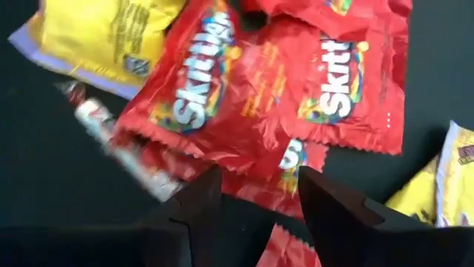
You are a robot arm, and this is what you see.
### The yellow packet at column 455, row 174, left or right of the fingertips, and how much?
90 mm to the right, roughly.

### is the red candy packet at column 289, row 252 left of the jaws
Nope

